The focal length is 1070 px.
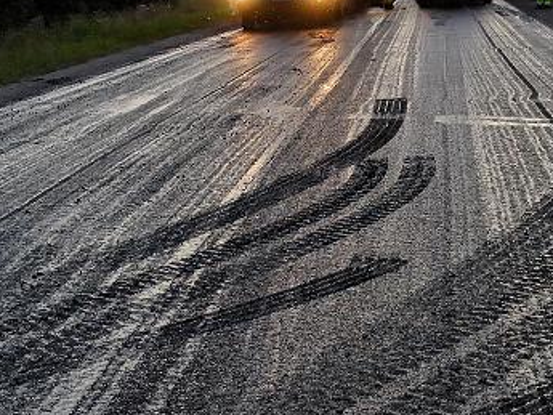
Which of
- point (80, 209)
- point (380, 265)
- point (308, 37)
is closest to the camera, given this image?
point (380, 265)

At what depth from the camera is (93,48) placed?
22544 mm

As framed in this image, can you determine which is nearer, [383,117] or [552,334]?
[552,334]

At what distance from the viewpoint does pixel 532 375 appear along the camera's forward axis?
4.13m

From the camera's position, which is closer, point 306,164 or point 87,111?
point 306,164

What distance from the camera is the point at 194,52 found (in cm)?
2099

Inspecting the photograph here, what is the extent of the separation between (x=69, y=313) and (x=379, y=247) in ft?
5.80

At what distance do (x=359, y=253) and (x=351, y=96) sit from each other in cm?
682

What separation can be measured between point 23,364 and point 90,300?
0.82 m

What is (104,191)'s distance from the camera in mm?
7944

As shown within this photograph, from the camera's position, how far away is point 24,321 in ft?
16.9

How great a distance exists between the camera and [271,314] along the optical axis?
16.4 ft

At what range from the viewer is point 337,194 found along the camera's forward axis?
7456 millimetres

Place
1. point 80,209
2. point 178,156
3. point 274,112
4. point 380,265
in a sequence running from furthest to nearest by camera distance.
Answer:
point 274,112
point 178,156
point 80,209
point 380,265

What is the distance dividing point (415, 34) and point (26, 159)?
540 inches

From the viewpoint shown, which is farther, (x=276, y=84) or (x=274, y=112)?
(x=276, y=84)

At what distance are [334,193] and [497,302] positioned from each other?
2.65m

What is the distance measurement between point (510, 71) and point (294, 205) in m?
7.96

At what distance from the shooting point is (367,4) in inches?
1340

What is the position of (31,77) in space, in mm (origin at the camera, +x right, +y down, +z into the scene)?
(-3876, -2084, 17596)

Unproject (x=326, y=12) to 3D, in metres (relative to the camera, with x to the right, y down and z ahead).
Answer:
(1.21, -4.83, 26.35)

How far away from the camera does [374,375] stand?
4236mm

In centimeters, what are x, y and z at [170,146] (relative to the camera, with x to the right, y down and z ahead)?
(-94, -55, 982)
